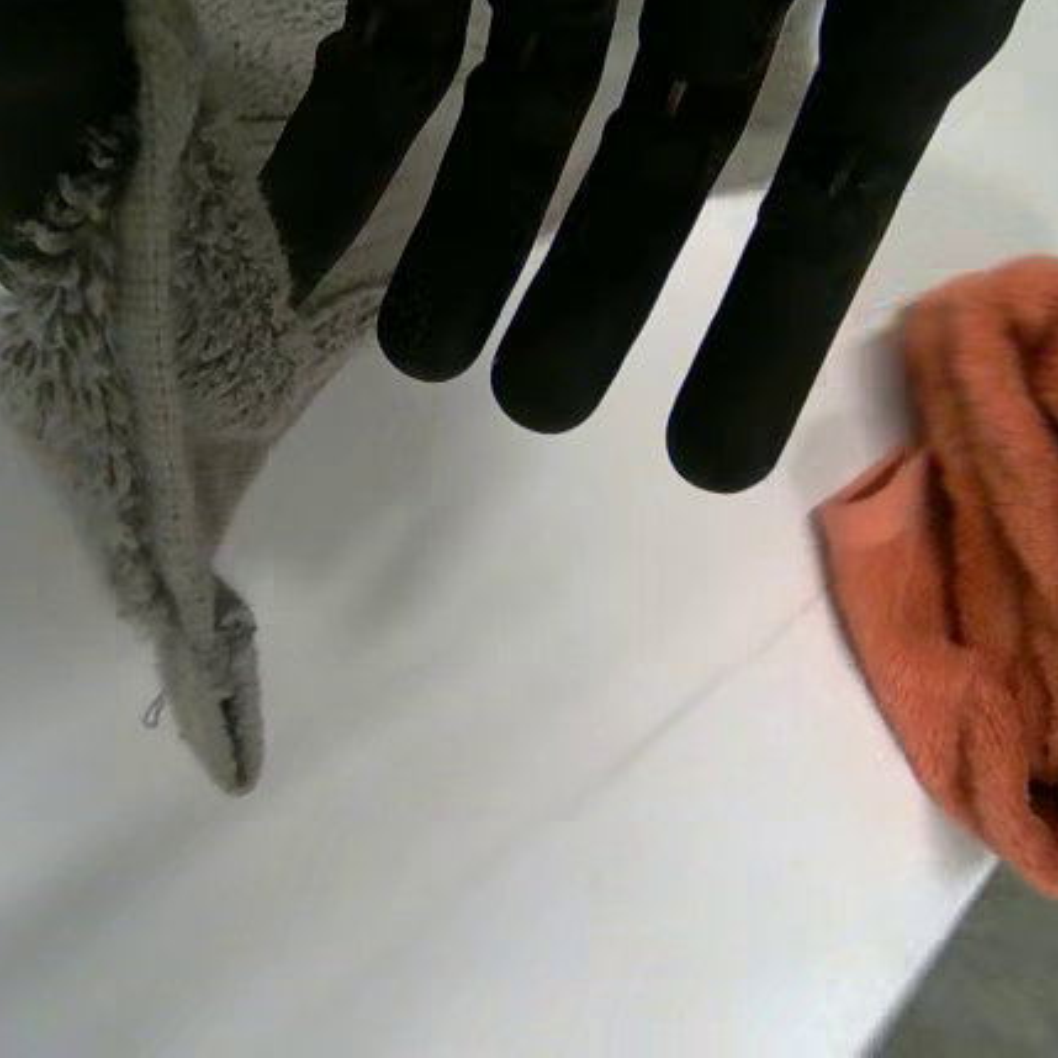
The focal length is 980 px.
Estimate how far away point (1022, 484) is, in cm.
29.5
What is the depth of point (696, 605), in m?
0.288
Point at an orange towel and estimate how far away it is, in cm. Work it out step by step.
Pixel: (1027, 563)
Opposite edges: (1019, 262), (1019, 871)
Apparent size = 871 - 262 = 609 px
Actual size ~ 19.4 cm
Depth = focal length * actual size / apparent size = 980 * 19.4 / 609 = 31.2 cm
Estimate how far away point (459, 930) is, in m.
0.228
